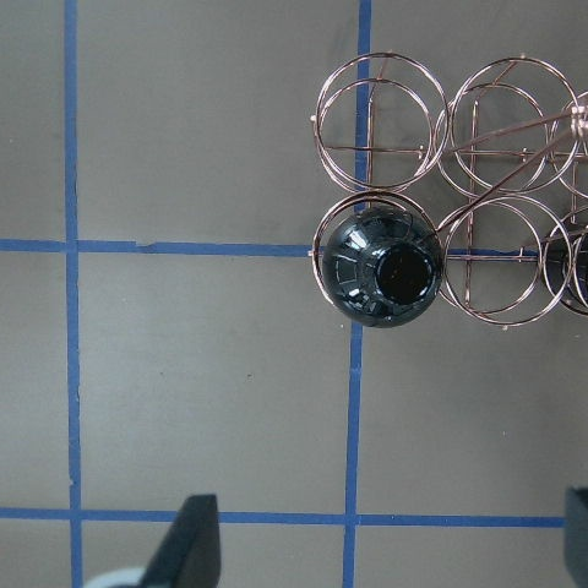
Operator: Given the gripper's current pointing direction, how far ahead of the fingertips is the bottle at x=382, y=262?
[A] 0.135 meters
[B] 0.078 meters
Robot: [B]
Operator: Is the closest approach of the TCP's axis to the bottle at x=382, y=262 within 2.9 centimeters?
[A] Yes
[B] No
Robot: [B]
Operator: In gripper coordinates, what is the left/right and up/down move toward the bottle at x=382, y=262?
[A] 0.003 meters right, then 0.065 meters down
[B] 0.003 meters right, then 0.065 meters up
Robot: [B]
